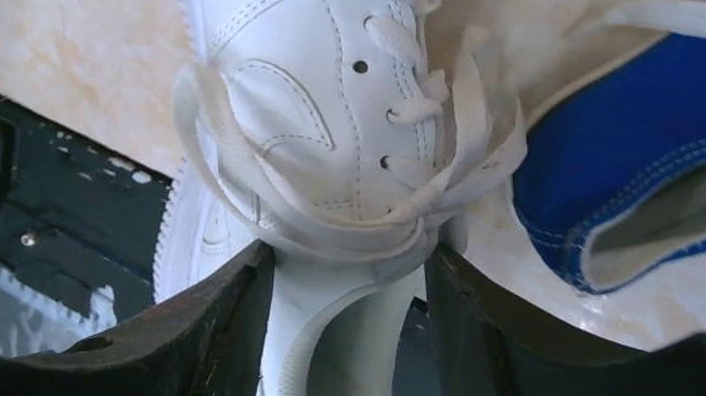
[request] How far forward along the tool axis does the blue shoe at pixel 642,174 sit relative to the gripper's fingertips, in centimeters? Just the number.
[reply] 1.7
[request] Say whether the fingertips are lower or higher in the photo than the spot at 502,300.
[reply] higher
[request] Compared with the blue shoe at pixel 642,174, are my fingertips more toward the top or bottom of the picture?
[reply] bottom
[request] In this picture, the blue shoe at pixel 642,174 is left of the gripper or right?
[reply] right
